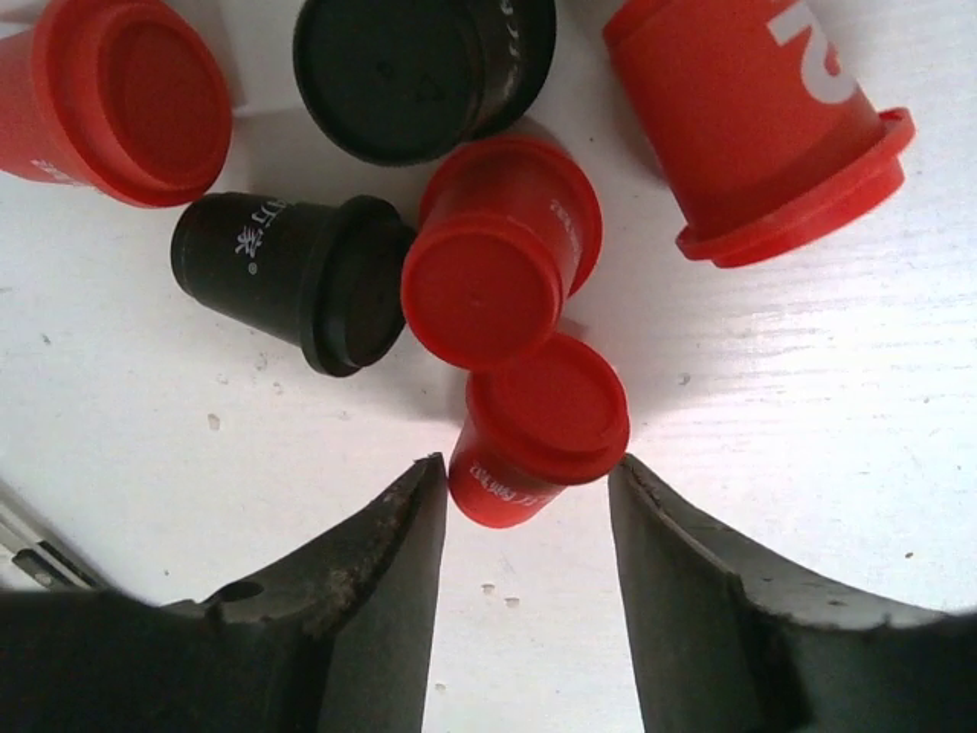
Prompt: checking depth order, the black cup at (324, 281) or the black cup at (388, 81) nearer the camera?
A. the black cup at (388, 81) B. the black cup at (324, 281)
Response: A.

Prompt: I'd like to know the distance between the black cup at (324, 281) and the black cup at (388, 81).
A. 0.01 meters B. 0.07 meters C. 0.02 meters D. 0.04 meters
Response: D.

